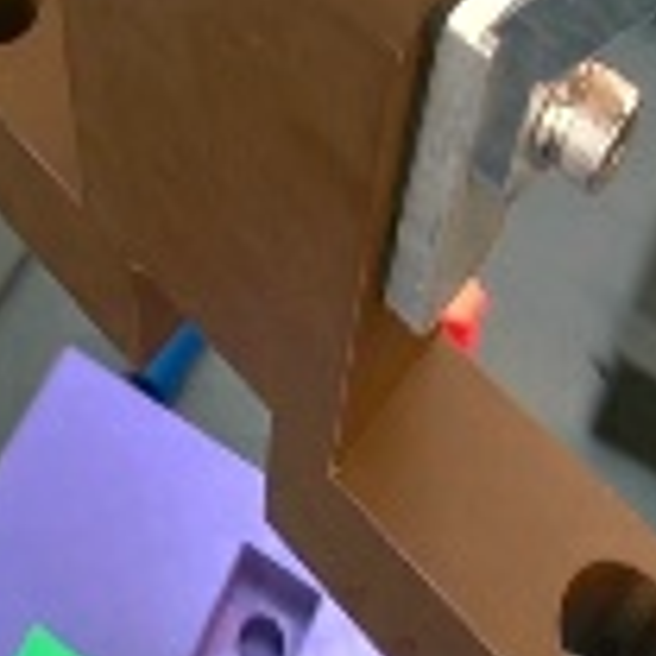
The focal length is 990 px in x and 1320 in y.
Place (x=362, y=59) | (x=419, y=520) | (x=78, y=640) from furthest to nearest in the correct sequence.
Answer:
1. (x=78, y=640)
2. (x=419, y=520)
3. (x=362, y=59)

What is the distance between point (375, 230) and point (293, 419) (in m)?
0.048

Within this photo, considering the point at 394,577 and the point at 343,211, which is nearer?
the point at 343,211

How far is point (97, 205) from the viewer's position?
0.188m

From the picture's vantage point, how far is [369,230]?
0.132 m

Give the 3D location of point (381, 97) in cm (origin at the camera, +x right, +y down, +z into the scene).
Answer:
(0.6, -2.0, 11.8)

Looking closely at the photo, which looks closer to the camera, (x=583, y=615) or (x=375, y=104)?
(x=375, y=104)

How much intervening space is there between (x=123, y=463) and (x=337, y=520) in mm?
225

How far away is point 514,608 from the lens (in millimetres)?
167

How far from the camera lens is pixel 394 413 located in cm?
18.2

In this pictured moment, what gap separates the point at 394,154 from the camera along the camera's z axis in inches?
4.93

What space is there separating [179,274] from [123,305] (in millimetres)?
32

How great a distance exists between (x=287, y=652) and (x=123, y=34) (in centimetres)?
26.5

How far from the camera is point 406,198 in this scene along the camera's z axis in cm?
13.4

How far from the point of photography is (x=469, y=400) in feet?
0.608

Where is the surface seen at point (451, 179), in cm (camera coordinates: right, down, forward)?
(1.5, -1.4, 12.5)

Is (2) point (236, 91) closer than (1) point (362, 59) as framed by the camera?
No

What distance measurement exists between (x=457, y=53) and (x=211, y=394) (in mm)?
367

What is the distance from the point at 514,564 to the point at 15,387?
0.343 meters

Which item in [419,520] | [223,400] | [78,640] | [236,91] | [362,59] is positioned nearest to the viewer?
[362,59]

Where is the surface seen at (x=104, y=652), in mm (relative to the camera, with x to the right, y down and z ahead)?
(-81, 89, 354)

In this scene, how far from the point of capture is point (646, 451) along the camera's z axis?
46.9 centimetres

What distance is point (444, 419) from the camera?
18.3 centimetres
